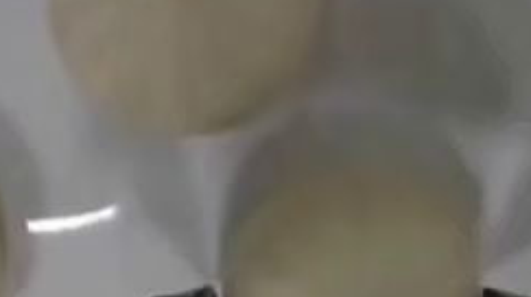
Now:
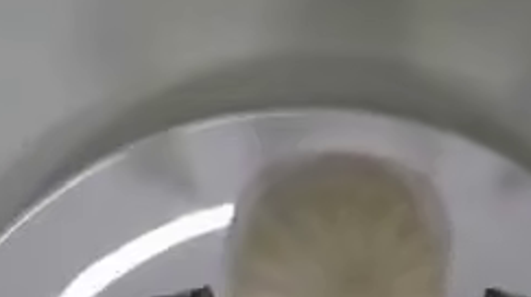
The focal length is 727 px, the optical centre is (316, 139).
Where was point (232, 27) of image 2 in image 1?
out of view
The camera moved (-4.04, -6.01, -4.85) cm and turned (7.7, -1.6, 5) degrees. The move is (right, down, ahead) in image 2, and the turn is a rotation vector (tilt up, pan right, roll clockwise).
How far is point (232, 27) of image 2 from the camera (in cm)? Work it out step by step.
In image 1: out of view, so can't triangulate
Depth by eye ≈ 29.1 cm
